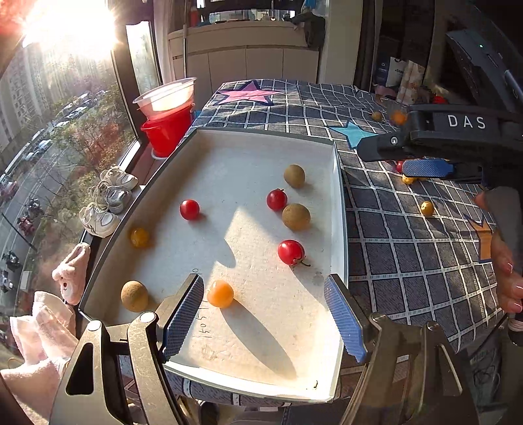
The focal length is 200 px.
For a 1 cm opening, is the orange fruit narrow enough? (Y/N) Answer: N.
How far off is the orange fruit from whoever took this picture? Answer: 14.2 cm.
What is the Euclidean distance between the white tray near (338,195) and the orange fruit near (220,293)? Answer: 15.1 cm.
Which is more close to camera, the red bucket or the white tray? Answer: The white tray.
